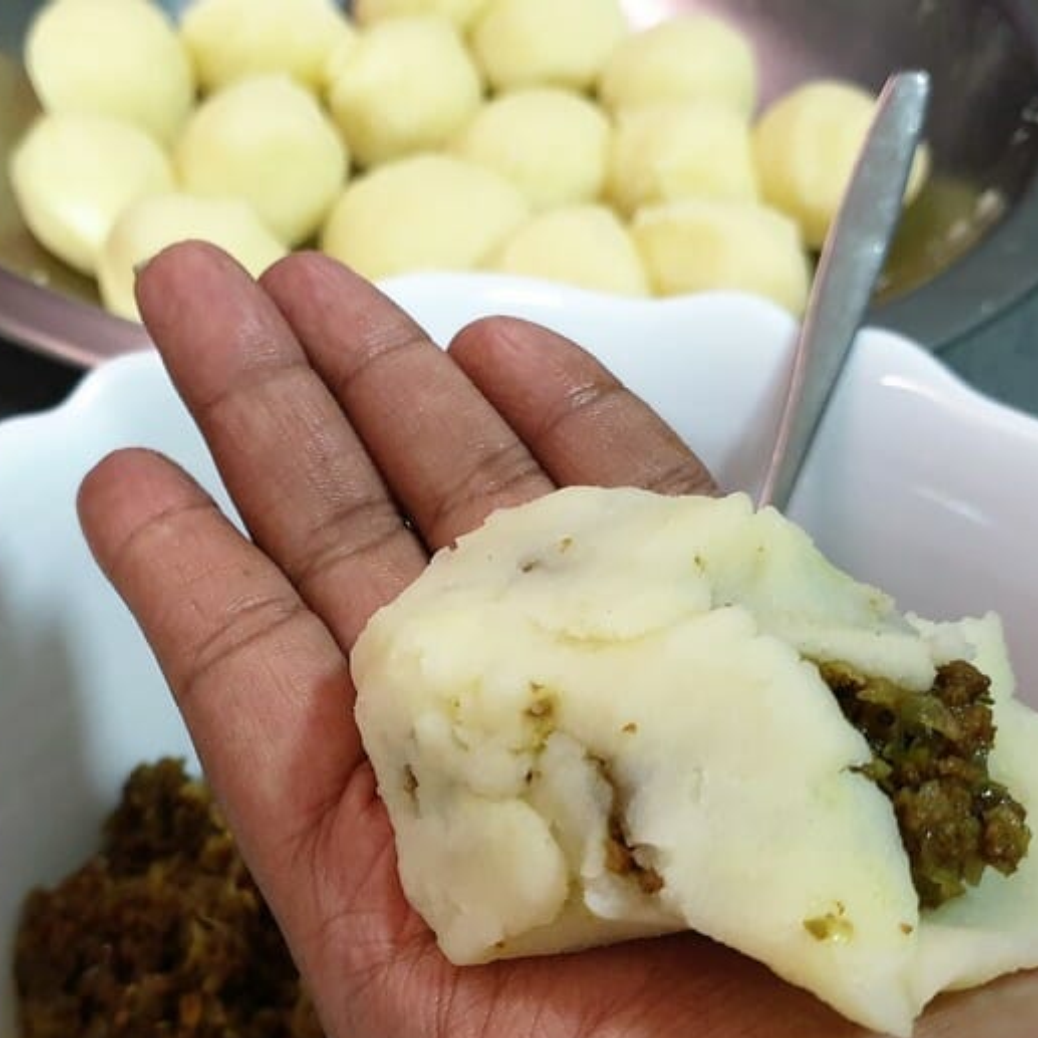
Query: The round potato ball at column 422, row 217 length (cm)? No need to be exact. Reply in plain English.
Result: Approximately 4 centimetres.
Query: Range to the round potato ball at column 422, row 217 (cm)? No need to be exact. Reply in plain English.
Result: Around 42 centimetres.
Query: Distance between the round potato ball at column 422, row 217 and the metal spoon at column 846, row 276 please
Give it in cm. No need to be exact. Reply in plain English.
Result: Straight line: 12 centimetres.
